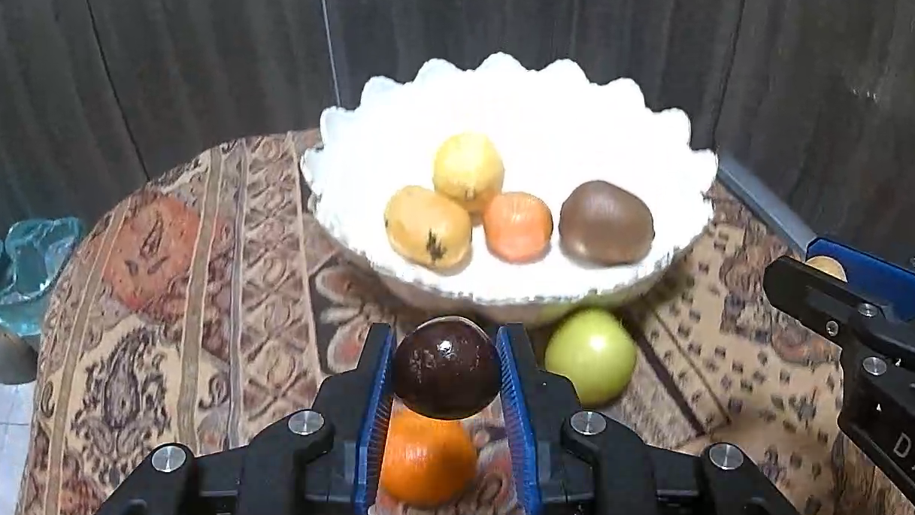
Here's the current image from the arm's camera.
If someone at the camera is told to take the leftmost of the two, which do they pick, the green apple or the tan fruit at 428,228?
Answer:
the tan fruit
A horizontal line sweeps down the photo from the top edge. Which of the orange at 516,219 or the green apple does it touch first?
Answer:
the orange
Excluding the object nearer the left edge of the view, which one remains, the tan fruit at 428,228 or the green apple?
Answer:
the green apple
